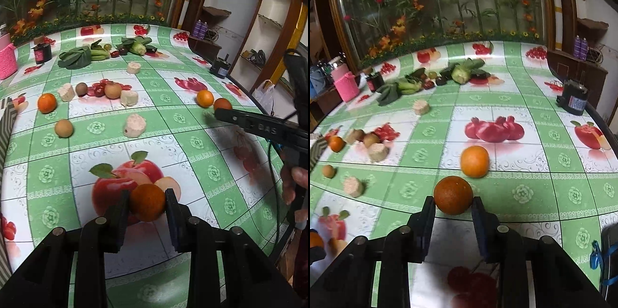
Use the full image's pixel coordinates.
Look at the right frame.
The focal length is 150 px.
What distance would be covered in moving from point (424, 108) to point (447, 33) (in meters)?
1.16

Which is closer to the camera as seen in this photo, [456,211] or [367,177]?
[456,211]

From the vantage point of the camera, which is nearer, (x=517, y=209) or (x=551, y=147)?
(x=517, y=209)

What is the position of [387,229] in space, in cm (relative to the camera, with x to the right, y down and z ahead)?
(-7.9, 8.0, 13.2)

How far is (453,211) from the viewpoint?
108 mm

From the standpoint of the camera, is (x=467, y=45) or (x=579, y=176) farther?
(x=467, y=45)

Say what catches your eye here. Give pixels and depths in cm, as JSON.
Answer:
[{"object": "lighter orange", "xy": [474, 161], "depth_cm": 15.0}, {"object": "dark orange round fruit", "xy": [453, 195], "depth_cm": 10.5}]

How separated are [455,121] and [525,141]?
11.4 centimetres

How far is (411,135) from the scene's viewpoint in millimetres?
230

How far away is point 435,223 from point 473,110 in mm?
198

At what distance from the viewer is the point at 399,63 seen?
19.18 inches

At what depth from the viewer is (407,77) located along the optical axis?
35.2 cm

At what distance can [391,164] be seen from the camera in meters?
0.20

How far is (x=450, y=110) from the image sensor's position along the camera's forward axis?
0.883ft

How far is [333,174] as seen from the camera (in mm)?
188

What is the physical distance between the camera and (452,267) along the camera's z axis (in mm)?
106

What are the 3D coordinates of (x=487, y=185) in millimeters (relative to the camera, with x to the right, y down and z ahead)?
(26, 34, 161)

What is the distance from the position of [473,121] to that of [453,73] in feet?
0.59
